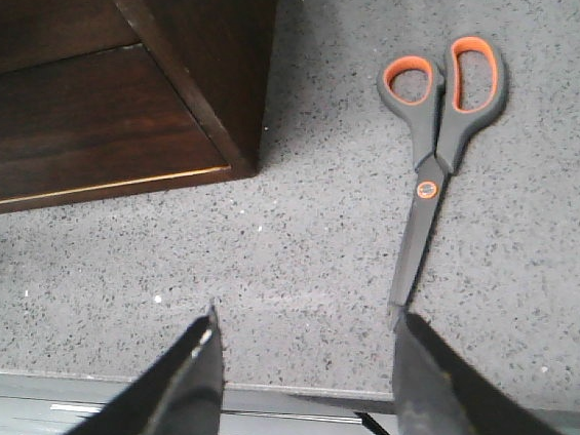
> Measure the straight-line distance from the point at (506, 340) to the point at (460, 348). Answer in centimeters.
around 2.1 cm
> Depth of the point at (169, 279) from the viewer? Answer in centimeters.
around 31.4 cm
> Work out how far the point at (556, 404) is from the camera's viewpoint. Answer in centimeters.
around 21.8 cm
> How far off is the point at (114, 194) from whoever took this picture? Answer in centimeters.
around 36.1 cm
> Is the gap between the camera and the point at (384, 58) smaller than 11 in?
no
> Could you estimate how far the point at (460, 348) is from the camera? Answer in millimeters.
around 241 mm
